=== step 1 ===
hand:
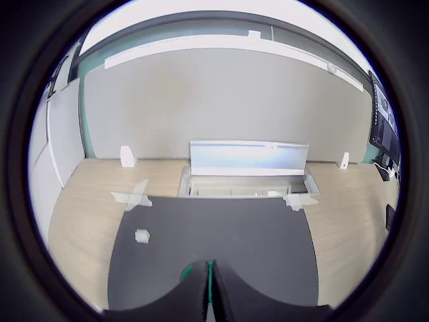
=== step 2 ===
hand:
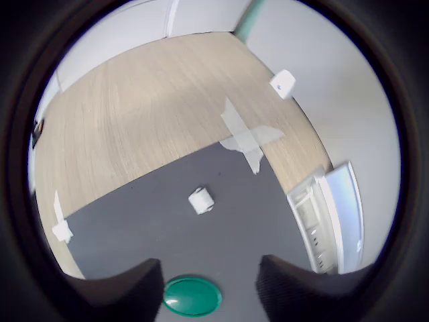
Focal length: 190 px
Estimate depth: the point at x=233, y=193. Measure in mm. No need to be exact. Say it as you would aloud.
two hundred sixty millimetres
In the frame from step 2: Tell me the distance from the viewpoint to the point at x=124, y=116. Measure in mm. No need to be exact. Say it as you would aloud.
two hundred sixty-one millimetres
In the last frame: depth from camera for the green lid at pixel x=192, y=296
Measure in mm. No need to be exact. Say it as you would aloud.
one hundred ninety-seven millimetres
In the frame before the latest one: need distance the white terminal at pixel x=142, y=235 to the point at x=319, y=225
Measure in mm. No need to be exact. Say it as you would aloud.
three hundred sixty-six millimetres
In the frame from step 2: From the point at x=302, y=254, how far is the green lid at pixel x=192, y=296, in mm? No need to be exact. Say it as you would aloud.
one hundred ninety-two millimetres
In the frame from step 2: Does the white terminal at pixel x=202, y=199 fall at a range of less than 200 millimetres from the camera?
no
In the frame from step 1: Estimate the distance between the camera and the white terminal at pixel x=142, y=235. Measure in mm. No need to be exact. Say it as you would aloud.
three hundred eleven millimetres
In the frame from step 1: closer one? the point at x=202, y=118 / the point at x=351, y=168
the point at x=202, y=118
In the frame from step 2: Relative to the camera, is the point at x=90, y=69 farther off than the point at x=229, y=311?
yes
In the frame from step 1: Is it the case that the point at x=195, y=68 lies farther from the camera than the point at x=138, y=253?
yes
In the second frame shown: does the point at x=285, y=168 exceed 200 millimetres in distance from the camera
yes
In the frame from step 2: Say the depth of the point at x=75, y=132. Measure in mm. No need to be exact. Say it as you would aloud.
two hundred thirty millimetres
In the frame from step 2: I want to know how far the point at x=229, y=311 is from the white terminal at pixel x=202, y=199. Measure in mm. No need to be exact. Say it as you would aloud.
one hundred ninety-seven millimetres
